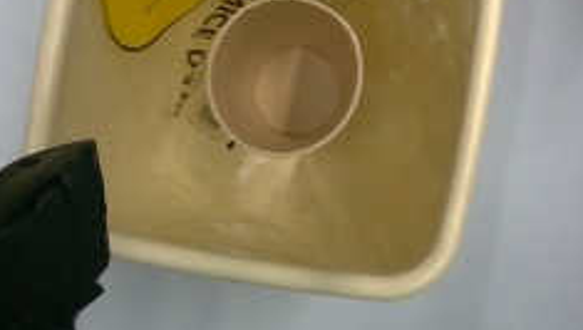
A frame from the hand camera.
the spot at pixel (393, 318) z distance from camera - 0.334 meters
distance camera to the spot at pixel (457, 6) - 0.205 meters
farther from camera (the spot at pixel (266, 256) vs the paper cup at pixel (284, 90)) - the paper cup at pixel (284, 90)
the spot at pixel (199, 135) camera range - 0.304 meters
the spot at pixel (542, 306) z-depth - 0.331 meters
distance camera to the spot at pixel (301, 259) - 0.206 meters
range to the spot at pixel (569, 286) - 0.330 meters
